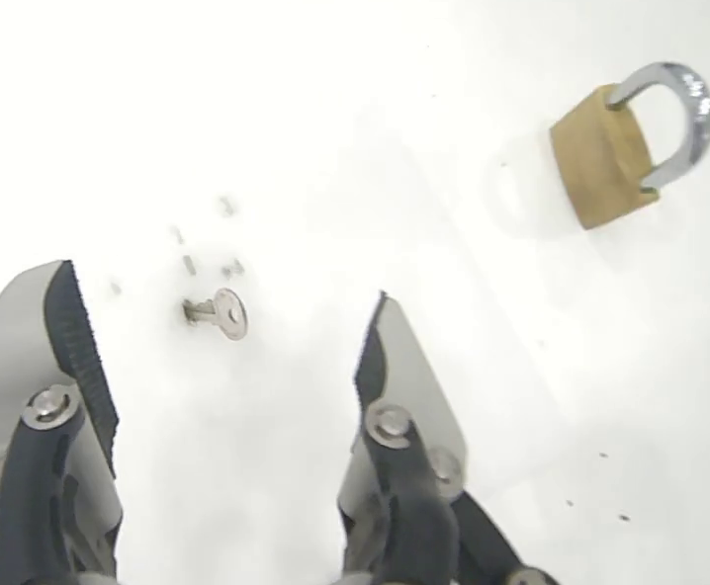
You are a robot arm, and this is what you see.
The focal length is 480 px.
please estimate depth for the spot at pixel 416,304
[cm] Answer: It's about 20 centimetres away.
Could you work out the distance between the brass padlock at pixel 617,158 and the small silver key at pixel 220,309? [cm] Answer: About 15 centimetres.
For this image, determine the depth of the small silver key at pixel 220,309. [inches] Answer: Close to 7 inches.
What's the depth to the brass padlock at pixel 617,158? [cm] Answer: The camera is 19 centimetres from the brass padlock at pixel 617,158.
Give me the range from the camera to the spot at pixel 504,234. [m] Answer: Its depth is about 0.21 metres.
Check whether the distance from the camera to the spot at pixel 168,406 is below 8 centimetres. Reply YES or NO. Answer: NO
